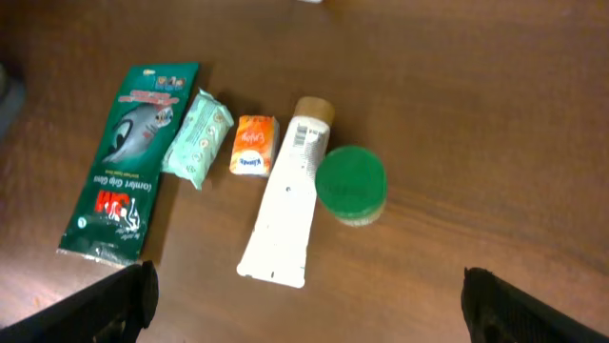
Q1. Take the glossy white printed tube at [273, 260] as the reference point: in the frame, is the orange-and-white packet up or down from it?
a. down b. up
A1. b.

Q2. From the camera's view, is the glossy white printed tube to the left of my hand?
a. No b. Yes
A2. b.

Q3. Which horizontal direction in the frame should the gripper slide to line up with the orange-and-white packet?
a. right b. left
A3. b.

